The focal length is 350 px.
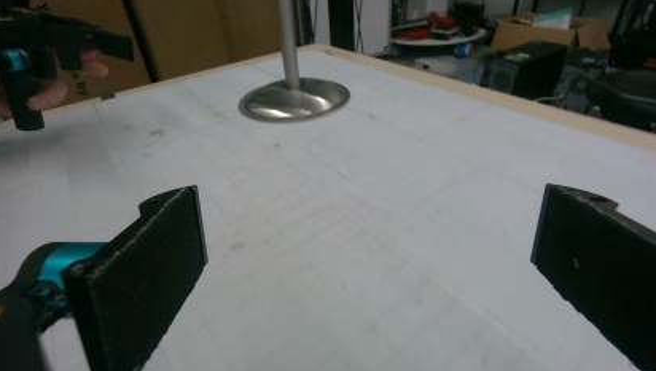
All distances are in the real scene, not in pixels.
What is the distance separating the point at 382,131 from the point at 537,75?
1522 mm

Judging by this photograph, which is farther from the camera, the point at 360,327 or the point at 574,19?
the point at 574,19

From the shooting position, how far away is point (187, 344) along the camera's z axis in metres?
0.18

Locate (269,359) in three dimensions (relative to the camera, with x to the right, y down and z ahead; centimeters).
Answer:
(-2.9, 8.8, 17.6)

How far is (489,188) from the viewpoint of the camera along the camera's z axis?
0.912 feet

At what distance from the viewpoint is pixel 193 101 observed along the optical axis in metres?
0.49

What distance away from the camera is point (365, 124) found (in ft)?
1.27

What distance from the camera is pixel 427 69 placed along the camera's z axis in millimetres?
2576

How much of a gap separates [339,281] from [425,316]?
0.05 meters

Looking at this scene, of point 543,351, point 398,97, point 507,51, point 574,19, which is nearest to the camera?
point 543,351

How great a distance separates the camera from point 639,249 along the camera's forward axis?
0.202 ft

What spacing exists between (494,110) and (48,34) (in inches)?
18.49

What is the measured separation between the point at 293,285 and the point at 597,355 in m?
0.16

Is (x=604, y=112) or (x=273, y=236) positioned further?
(x=604, y=112)

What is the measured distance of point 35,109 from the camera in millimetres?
347

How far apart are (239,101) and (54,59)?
0.20 meters

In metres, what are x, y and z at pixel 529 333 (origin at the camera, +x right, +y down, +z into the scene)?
(0.104, 0.076, 0.176)

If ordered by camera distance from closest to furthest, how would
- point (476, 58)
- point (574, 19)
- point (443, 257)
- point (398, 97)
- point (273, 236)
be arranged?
point (443, 257) < point (273, 236) < point (398, 97) < point (574, 19) < point (476, 58)

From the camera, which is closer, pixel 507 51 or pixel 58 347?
pixel 58 347

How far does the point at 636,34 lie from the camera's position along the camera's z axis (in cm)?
200.0

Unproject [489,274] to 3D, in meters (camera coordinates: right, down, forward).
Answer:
(0.098, 0.054, 0.209)

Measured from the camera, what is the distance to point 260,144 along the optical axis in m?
0.37

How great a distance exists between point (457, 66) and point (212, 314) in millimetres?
2775
